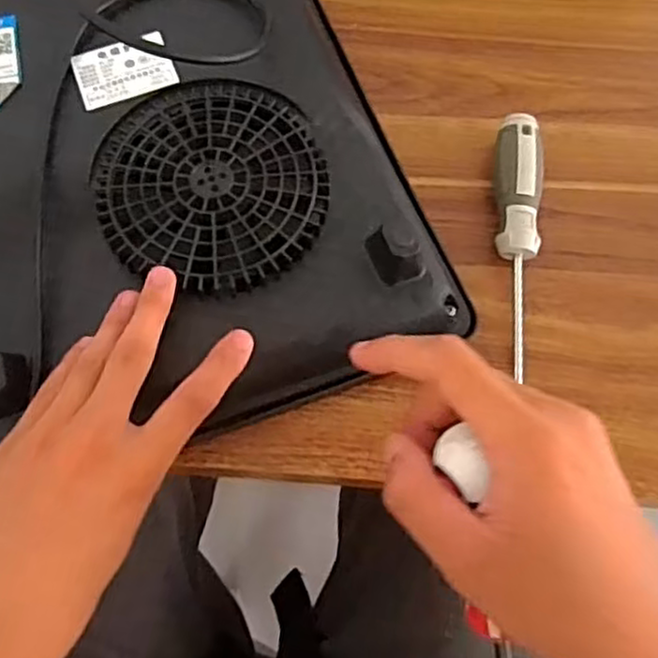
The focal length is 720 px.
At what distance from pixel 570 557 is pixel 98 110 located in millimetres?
312

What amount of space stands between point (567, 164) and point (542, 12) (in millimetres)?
131

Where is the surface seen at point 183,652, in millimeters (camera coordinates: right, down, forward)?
(-107, 226, 545)

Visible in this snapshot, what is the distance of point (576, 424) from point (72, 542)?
192 mm

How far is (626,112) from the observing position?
1.541 feet

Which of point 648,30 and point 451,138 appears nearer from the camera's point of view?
point 451,138

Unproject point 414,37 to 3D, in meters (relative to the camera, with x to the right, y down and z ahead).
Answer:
(0.059, -0.204, 0.481)

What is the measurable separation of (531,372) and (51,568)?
26.0 cm

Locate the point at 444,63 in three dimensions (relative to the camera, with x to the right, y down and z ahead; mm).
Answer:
(78, -182, 474)

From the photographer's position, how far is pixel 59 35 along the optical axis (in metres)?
0.385

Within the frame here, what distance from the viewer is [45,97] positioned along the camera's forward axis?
376 mm

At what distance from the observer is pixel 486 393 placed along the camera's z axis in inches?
10.23

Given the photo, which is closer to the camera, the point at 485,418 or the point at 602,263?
the point at 485,418

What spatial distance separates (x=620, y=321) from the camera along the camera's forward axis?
1.381ft

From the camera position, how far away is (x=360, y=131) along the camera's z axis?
15.75 inches

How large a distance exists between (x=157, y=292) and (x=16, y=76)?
16.3 centimetres

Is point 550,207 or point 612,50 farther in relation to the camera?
point 612,50

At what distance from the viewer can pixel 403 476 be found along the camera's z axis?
0.276 meters

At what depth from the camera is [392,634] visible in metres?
0.508

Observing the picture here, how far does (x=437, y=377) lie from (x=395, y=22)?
31.6 centimetres

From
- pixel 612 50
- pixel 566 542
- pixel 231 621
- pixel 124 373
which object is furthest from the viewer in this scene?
pixel 231 621

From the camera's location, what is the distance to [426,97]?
46.0cm

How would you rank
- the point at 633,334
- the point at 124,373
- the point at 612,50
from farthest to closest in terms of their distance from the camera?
the point at 612,50 > the point at 633,334 > the point at 124,373
